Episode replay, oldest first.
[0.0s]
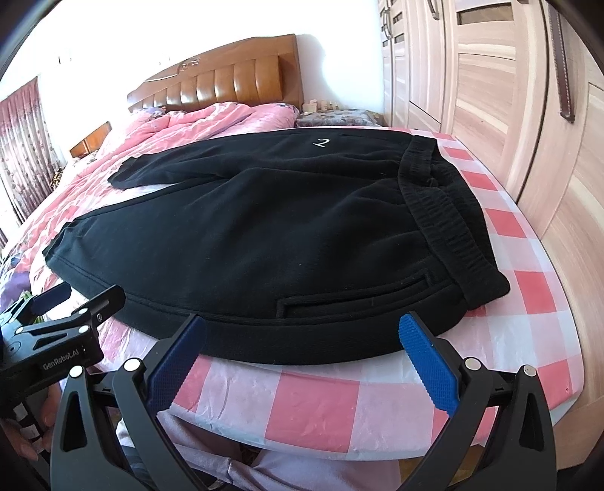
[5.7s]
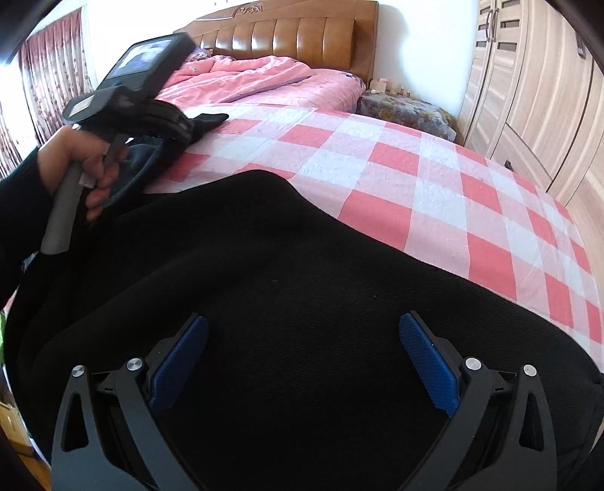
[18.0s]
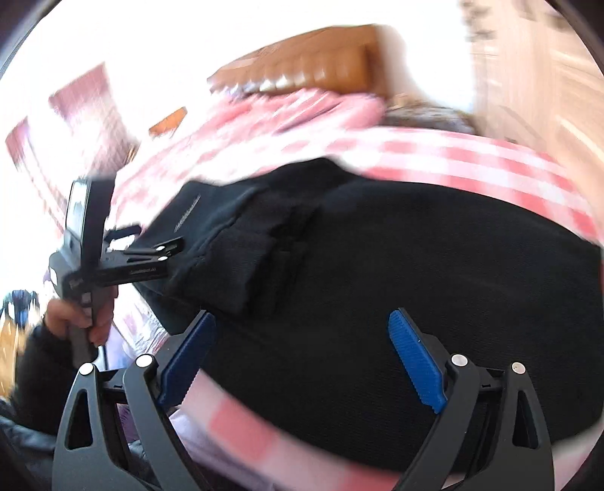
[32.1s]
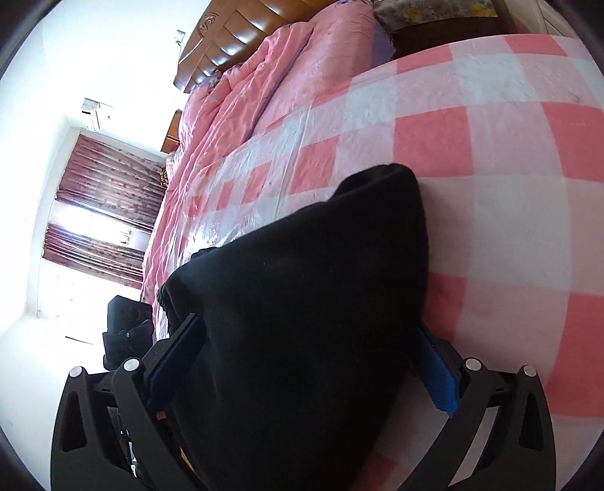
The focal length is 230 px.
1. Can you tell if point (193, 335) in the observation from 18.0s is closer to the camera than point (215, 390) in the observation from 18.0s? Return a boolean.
True
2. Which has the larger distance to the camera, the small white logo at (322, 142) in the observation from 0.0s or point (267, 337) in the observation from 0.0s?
That's the small white logo at (322, 142) in the observation from 0.0s.
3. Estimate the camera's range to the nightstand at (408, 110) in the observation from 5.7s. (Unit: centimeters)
It's about 94.2 cm away.
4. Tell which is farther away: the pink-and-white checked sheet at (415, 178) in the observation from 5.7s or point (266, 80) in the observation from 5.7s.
That would be point (266, 80) in the observation from 5.7s.
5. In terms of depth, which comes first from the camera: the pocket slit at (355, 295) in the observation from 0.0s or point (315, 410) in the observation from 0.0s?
Point (315, 410) in the observation from 0.0s is the nearer one.
